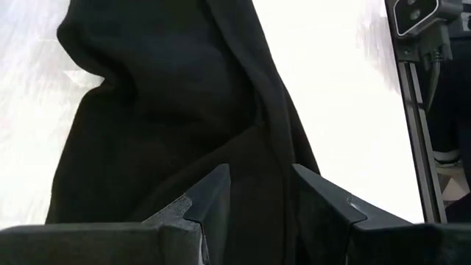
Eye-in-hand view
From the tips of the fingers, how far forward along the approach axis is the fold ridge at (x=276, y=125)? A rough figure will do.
That'd be 9 centimeters.
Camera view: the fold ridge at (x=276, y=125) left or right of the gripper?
Right, no doubt.
